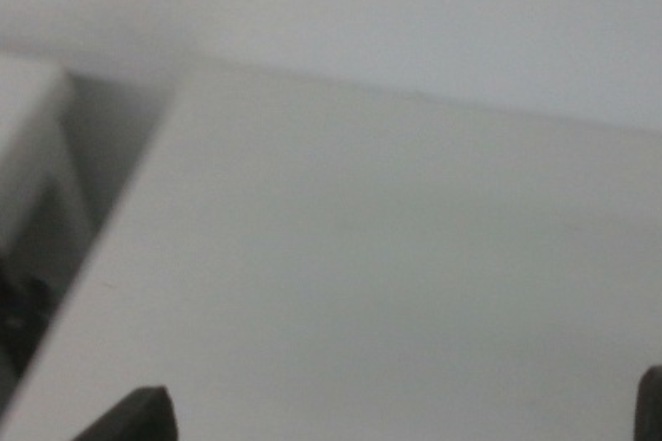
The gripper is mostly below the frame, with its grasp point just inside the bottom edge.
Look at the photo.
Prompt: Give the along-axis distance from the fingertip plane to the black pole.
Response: 321 mm

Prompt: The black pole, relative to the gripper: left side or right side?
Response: Left

